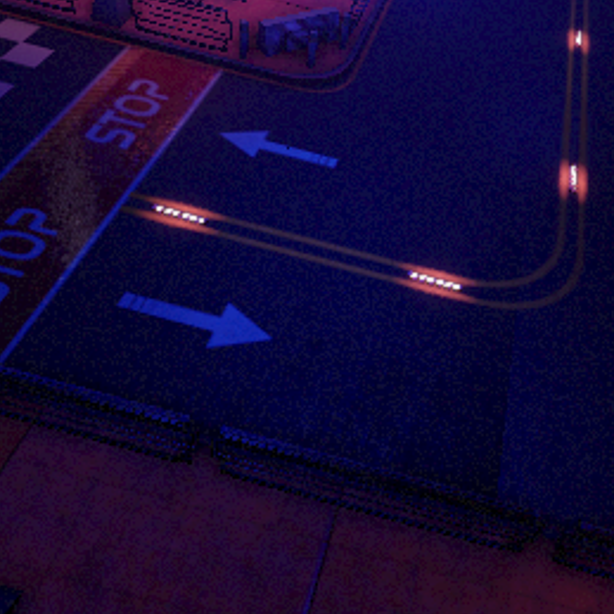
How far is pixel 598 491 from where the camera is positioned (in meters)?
13.0

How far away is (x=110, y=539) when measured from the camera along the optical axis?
11878mm

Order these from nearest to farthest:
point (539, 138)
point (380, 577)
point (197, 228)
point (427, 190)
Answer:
point (380, 577) < point (197, 228) < point (427, 190) < point (539, 138)

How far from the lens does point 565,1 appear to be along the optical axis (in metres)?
25.6

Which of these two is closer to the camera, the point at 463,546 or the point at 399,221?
the point at 463,546

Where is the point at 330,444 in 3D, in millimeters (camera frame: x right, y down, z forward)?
(504, 2252, 13289)

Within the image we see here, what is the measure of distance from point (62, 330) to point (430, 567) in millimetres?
7605

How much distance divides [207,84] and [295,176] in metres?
4.24

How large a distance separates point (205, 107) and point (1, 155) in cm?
477

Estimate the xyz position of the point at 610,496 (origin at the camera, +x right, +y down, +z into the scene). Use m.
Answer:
(5.30, 3.22, 12.93)

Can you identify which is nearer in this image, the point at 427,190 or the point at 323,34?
the point at 427,190

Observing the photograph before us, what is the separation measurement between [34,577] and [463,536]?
6.14m

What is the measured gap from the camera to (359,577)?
11.7 meters

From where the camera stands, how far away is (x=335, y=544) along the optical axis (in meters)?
12.0

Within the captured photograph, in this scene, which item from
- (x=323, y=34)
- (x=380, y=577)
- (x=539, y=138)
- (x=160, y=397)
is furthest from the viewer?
(x=323, y=34)

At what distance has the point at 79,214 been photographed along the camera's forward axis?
53.9 ft

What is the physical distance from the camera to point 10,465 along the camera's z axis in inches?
493

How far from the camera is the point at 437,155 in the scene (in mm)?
18829

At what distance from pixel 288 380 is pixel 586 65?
15540 mm

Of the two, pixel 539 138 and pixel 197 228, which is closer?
pixel 197 228

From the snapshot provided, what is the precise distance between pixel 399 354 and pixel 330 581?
4521 mm

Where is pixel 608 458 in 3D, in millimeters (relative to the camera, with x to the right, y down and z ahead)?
(5472, 2683, 13403)

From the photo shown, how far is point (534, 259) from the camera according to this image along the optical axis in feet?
54.5
